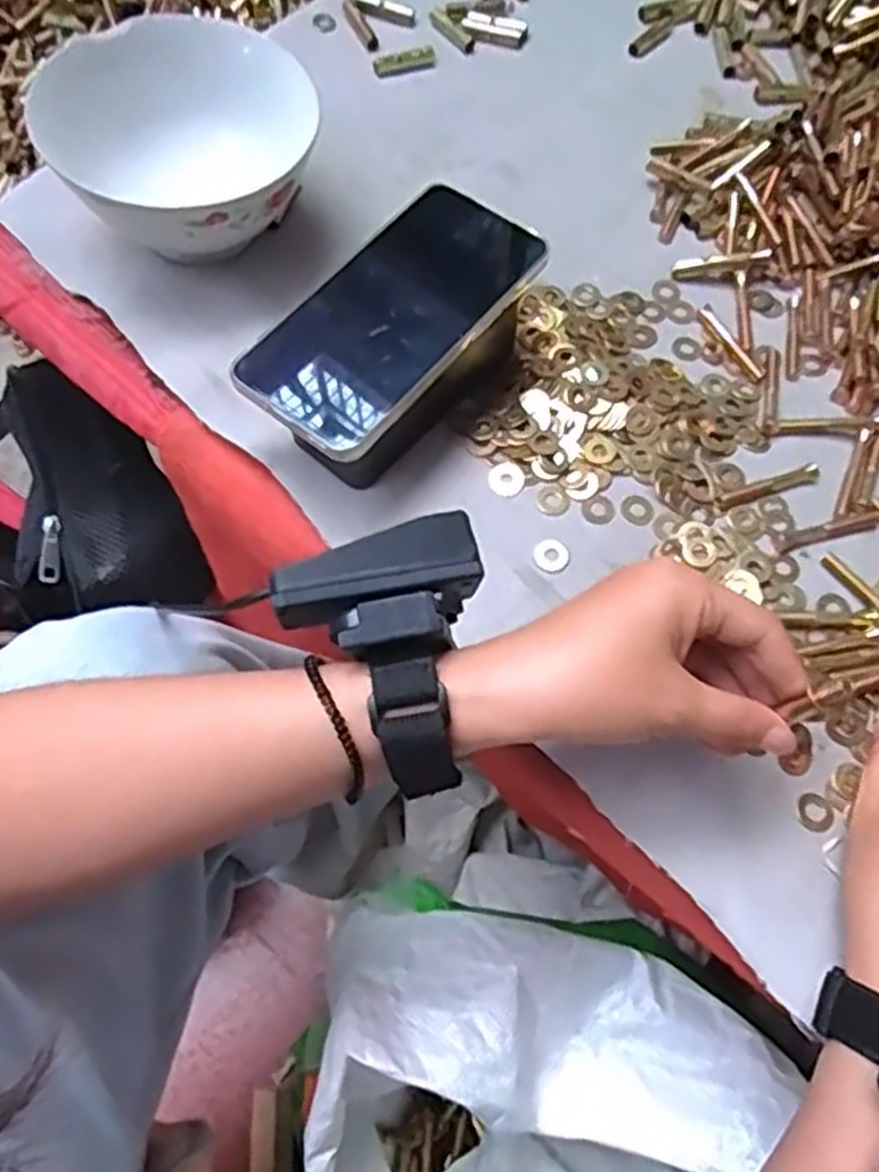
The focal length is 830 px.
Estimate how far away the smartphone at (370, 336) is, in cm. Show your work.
Edge pixels: (297, 442), (518, 223)
True size across the view: about 15.2 cm
Size in pixels = sqrt((518 - 297)^2 + (442 - 223)^2) = 311 px
Distance from the camera = focal length * true size / size in pixels = 830 * 15.2 / 311 = 40.6 cm
